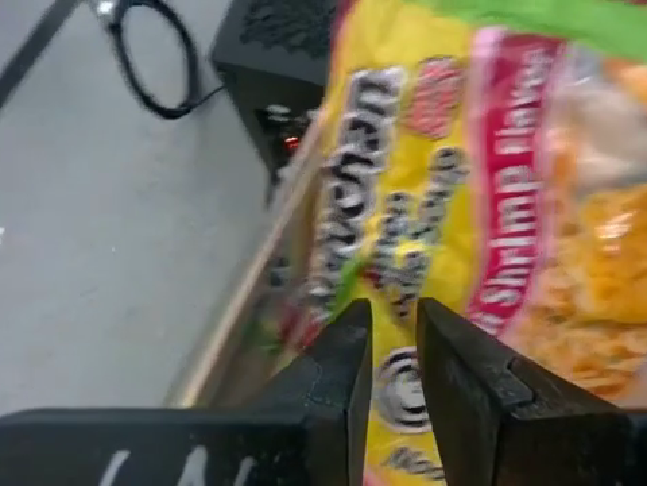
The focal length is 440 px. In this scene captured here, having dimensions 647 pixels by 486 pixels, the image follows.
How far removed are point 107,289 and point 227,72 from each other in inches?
28.64

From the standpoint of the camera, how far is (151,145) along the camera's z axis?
118.9 cm

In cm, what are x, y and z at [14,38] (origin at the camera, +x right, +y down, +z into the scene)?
(-89.4, -59.3, 134.3)

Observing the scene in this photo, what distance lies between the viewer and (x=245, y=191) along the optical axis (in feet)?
3.653

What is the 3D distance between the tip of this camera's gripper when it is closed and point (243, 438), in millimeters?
78

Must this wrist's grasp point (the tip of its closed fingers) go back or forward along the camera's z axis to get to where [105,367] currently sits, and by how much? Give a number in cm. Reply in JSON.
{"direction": "forward", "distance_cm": 92.5}

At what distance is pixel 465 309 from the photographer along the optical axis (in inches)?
4.80

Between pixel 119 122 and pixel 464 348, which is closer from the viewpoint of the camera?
pixel 464 348

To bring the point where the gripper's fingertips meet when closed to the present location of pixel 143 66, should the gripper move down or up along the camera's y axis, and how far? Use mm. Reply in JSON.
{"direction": "up", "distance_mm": 485}

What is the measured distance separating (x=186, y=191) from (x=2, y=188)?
1.632 ft

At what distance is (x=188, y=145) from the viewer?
1.175 meters

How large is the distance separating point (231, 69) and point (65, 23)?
3.576 ft

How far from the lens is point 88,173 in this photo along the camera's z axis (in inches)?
46.77

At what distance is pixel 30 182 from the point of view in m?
1.201

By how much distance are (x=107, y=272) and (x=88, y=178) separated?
26.4 centimetres

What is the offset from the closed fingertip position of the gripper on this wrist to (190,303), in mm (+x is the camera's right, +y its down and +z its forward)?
(-328, 121, 942)

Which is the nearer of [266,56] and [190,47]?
[266,56]

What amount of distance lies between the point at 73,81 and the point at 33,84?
0.116 m

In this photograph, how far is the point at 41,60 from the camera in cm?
131.3

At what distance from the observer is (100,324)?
1064mm

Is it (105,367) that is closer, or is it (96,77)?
(105,367)

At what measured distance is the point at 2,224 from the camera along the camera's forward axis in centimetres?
117.4

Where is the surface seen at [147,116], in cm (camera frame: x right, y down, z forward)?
(-47.0, -33.9, 121.6)

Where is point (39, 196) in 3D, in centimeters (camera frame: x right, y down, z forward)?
(-72.9, -12.0, 118.5)

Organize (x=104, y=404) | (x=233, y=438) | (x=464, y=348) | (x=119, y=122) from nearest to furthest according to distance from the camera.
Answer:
(x=233, y=438), (x=464, y=348), (x=104, y=404), (x=119, y=122)

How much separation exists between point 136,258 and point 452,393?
1125 millimetres

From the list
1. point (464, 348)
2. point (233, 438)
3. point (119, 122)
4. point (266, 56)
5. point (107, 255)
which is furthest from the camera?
point (119, 122)
